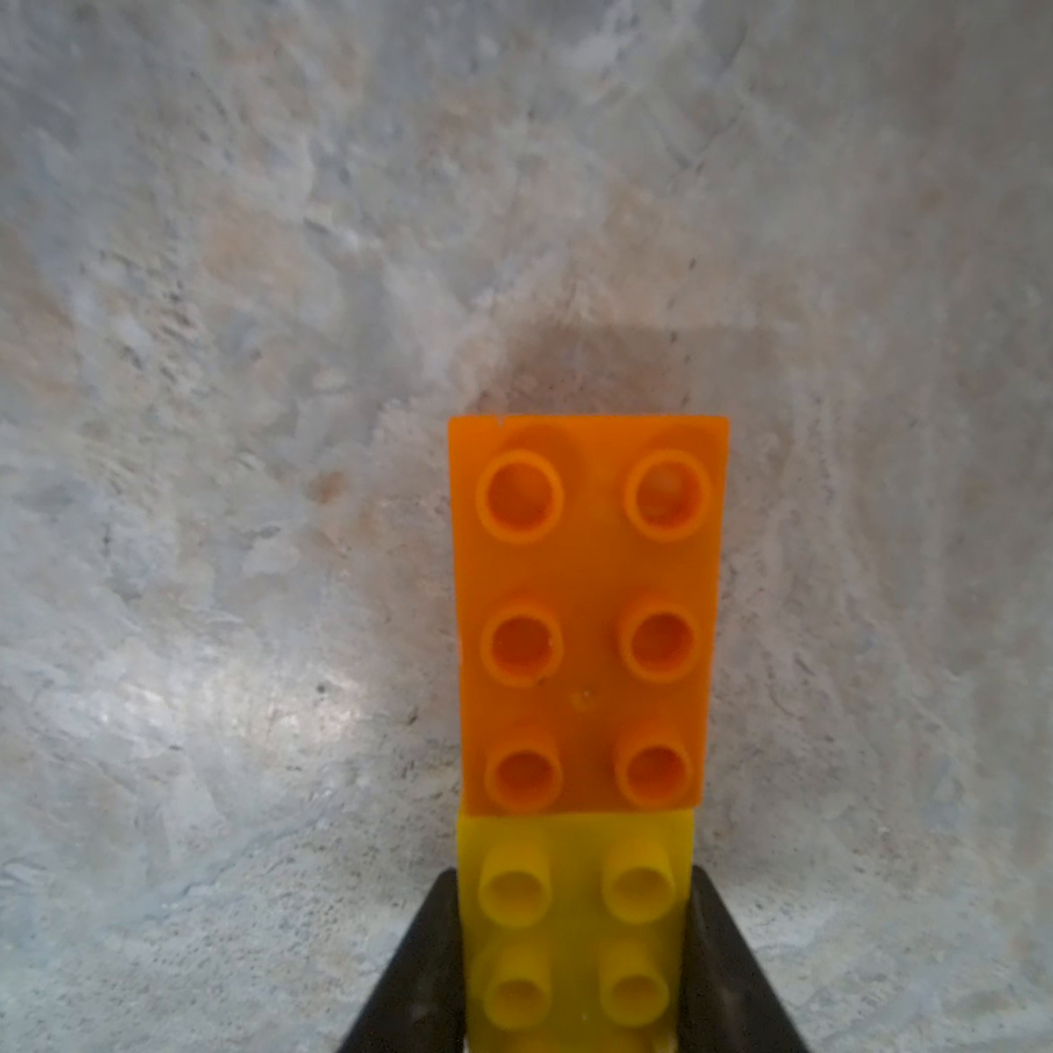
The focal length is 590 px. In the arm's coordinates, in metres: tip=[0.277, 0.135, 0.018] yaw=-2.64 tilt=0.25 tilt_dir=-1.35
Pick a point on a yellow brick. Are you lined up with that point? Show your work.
Yellow brick: at (575, 843)
Going straight down, the gripper lands at: (568, 891)
Offset right in the image ≈ 0.000 m
Offset up in the image ≈ 0.018 m
Image right, in the arm's axes = (cos(yaw), sin(yaw)) = (cos(-2.64), sin(-2.64)) = (-0.877, -0.481)
Image up, in the arm's axes = (-sin(yaw), cos(yaw)) = (0.481, -0.877)
Move = offset right * image right + offset up * image up = 0.000 * (-0.877, -0.481) + 0.018 * (0.481, -0.877) = (0.009, -0.016) m
Target = tip + move = (0.277, 0.135) + (0.009, -0.016) = (0.286, 0.119) m
Length of the move = sqrt(0.009^2 + (-0.016)^2) = 0.018 m
Lined up (within 0.02 m)? 0.018 < 0.02, so yes
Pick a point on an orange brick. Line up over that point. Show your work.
Orange brick: at (588, 602)
Going straight down, the gripper lands at: (568, 891)
Offset right in the image ≈ 0.001 m
Offset up in the image ≈ 0.050 m
Image right, in the arm's axes = (cos(yaw), sin(yaw)) = (cos(-2.64), sin(-2.64)) = (-0.877, -0.481)
Image up, in the arm's axes = (-sin(yaw), cos(yaw)) = (0.481, -0.877)
Move = offset right * image right + offset up * image up = 0.001 * (-0.877, -0.481) + 0.050 * (0.481, -0.877) = (0.023, -0.044) m
Target = tip + move = (0.277, 0.135) + (0.023, -0.044) = (0.300, 0.091) m
Length of the move = sqrt(0.023^2 + (-0.044)^2) = 0.050 m
Lined up before the move (within 0.02 m)? 0.050 >= 0.02, so no
